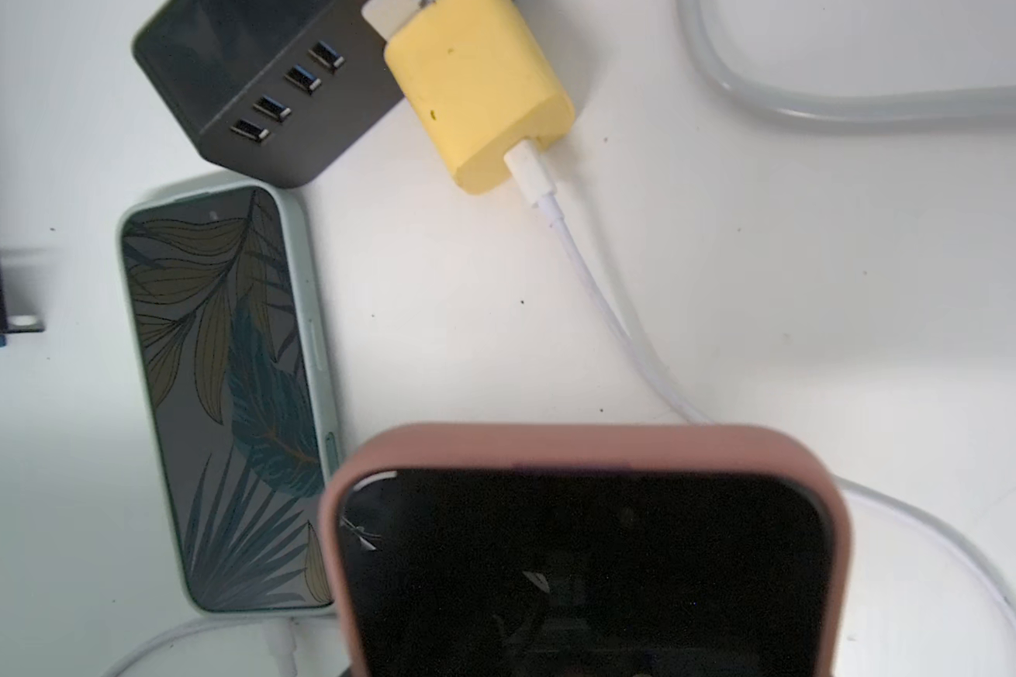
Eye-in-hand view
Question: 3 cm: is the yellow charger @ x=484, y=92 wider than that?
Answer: yes

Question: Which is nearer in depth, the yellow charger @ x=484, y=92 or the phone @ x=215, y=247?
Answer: yellow charger

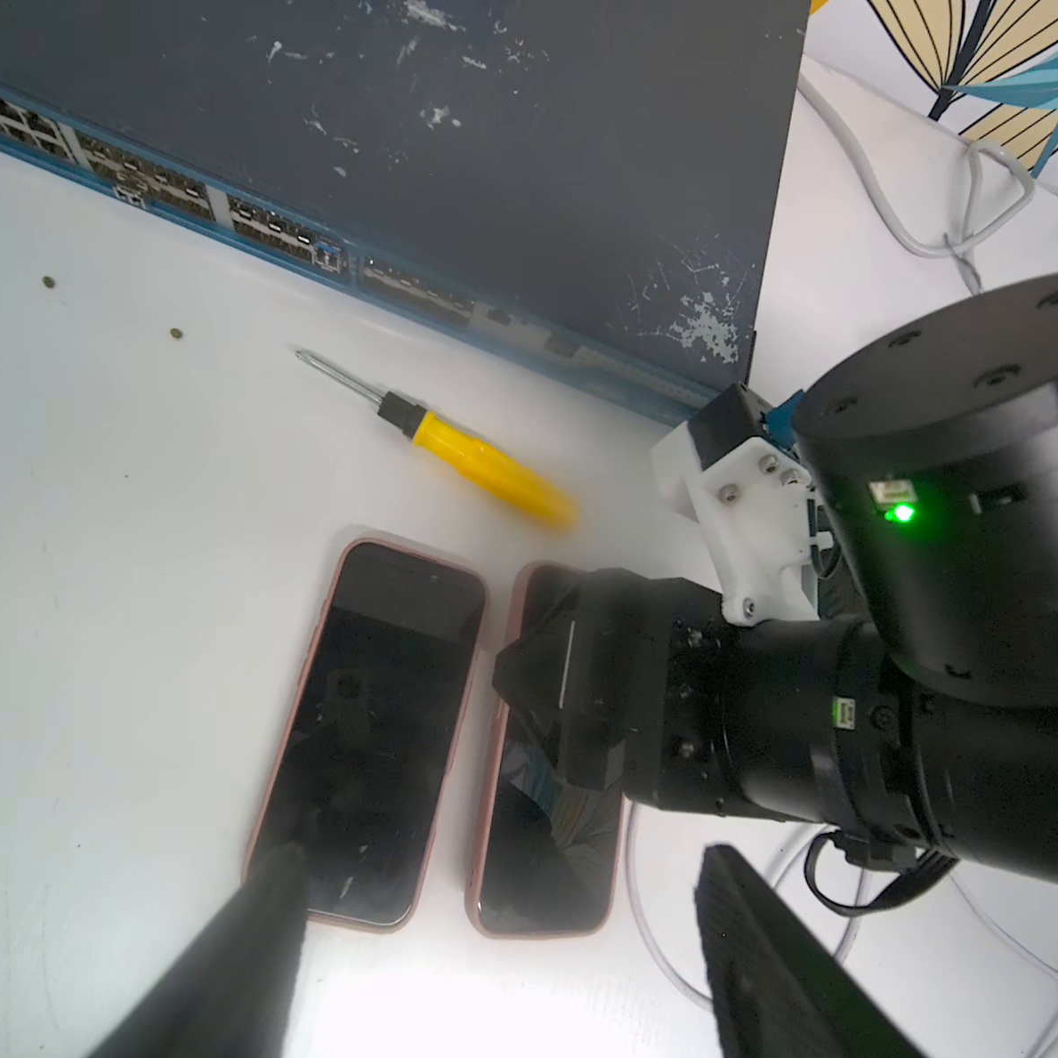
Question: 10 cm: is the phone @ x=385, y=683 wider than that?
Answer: no

